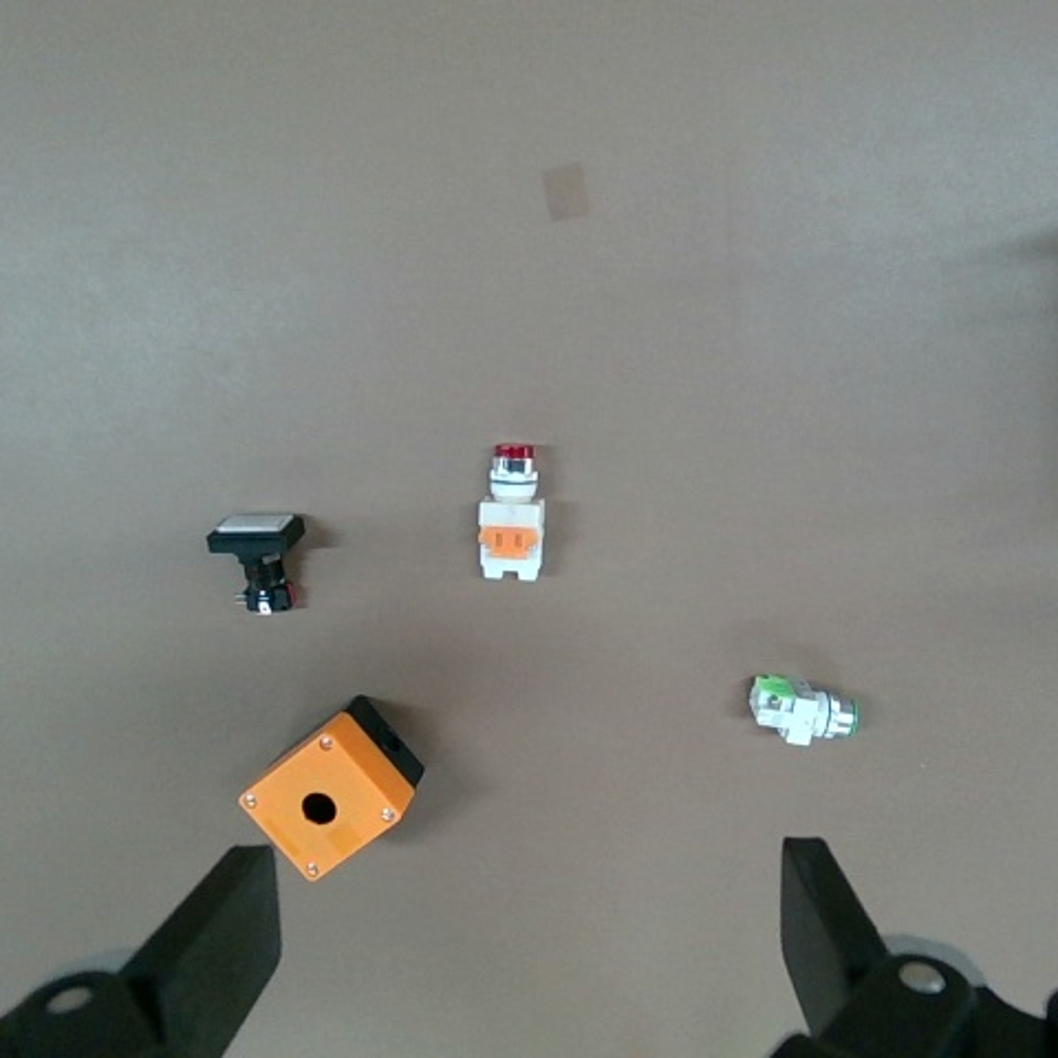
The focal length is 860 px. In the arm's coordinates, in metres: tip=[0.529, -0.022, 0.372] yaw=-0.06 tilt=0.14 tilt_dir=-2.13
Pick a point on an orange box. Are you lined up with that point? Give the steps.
Orange box: at (344, 783)
Spot straight below the gripper: (613, 508)
Gap right in the image ~ -0.163 m
Gap up in the image ~ -0.156 m
Image right, in the arm's axes = (cos(yaw), sin(yaw)) = (cos(-0.06), sin(-0.06)) = (0.998, -0.060)
Image up, in the arm's axes = (-sin(yaw), cos(yaw)) = (0.060, 0.998)
Move = gap right * image right + gap up * image up = -0.163 * (0.998, -0.060) + (-0.156) * (0.060, 0.998) = (-0.172, -0.146) m
New position = tip + move = (0.529, -0.022) + (-0.172, -0.146) = (0.357, -0.168) m
Length of the move = sqrt((-0.172)**2 + (-0.146)**2) = 0.226 m
Lined up (within 0.02 m)? 0.226 >= 0.02, so no
